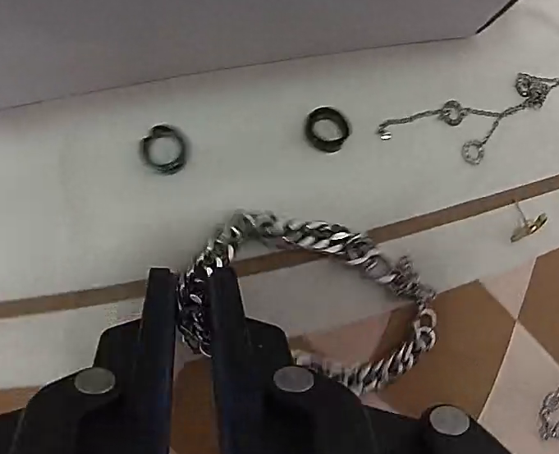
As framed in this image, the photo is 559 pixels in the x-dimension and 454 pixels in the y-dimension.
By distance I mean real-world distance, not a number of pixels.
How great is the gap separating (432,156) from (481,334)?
60 millimetres

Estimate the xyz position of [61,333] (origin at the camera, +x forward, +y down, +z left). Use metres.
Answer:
(0.127, 0.031, 0.058)

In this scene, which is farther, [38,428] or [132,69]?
[132,69]

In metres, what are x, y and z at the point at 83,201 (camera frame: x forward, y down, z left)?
(0.131, -0.006, 0.054)

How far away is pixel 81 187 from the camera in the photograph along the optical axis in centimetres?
13.2

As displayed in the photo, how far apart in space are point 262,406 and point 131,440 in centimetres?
2.2

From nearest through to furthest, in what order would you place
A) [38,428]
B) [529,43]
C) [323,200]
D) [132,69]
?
[38,428], [132,69], [323,200], [529,43]

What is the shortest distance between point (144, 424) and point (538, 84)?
0.173 meters

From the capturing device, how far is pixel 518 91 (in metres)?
0.165

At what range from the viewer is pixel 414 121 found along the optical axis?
15.5cm

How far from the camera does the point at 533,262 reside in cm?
16.0

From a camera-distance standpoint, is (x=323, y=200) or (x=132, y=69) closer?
(x=132, y=69)

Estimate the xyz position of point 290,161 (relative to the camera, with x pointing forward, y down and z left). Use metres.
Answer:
(0.145, -0.019, -0.003)

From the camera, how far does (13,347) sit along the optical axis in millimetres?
124

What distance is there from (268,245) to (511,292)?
86mm

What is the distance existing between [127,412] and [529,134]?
0.518ft

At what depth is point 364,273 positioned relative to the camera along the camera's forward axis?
146mm

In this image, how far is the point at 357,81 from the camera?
5.97 inches

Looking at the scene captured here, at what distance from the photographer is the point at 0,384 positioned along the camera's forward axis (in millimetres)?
122

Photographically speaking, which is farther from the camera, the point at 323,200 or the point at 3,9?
the point at 323,200

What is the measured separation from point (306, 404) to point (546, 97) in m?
0.153

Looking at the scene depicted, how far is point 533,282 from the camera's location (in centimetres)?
16.0

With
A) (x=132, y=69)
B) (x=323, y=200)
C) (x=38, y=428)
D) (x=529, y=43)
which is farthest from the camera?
(x=529, y=43)
